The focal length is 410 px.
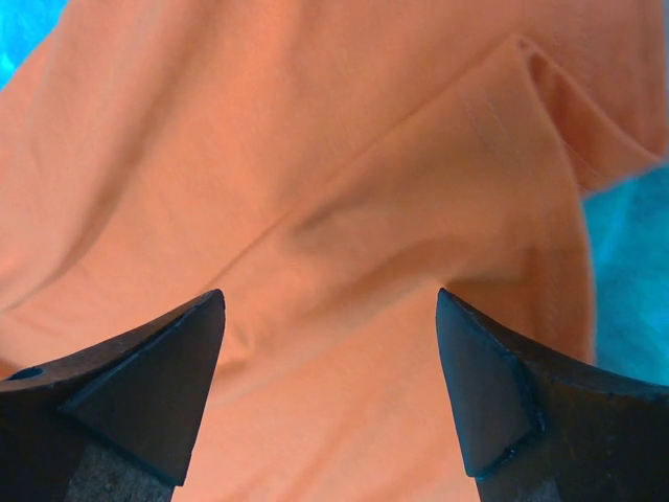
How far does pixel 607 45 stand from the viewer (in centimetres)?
10.9

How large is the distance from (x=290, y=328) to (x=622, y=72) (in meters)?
0.162

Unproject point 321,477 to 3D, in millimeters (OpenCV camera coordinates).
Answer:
(-13, 141, 253)

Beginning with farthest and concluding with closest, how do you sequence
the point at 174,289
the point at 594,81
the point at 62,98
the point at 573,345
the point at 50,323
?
the point at 50,323 → the point at 174,289 → the point at 62,98 → the point at 573,345 → the point at 594,81

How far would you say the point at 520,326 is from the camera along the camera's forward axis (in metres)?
0.156

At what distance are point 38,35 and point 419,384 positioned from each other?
0.744ft

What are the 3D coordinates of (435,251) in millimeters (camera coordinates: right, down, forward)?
(35, 1, 155)

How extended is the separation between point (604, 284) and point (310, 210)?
10.9 centimetres

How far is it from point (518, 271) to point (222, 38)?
0.135 m

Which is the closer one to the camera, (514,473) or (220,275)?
(514,473)

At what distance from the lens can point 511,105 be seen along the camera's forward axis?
0.123 metres

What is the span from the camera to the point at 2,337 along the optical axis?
0.324 meters

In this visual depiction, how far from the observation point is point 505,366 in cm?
8.4

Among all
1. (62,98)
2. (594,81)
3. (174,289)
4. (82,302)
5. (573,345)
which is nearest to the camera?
(594,81)

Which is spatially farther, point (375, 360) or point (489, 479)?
point (375, 360)

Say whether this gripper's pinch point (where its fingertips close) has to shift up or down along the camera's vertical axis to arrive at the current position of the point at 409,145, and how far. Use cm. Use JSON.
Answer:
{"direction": "up", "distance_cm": 5.4}

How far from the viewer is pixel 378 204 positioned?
155mm

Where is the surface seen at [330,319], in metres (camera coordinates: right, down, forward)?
(-0.006, 0.032, 0.190)

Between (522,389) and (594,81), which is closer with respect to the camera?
(522,389)

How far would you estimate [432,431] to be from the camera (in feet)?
0.656

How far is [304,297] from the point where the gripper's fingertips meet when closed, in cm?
4.2

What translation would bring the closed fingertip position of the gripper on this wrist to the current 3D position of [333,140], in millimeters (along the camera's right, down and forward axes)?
(2, -58, 0)

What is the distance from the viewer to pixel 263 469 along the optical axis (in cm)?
27.2

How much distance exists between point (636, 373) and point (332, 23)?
0.534 feet

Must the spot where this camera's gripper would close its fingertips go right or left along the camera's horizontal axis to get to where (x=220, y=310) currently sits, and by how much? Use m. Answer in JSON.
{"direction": "left", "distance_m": 0.038}

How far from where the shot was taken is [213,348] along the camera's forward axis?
0.137 metres
